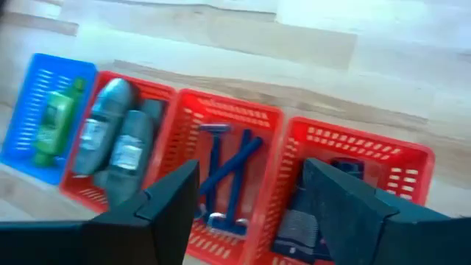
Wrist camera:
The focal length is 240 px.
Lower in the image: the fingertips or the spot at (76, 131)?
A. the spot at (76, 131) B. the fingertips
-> B.
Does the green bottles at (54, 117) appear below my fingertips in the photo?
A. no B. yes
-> A.
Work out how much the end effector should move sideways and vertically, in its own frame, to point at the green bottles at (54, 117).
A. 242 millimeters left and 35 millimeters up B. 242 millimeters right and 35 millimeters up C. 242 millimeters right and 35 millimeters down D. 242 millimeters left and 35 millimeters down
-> D.
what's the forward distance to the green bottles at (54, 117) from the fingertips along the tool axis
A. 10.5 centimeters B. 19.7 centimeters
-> B.
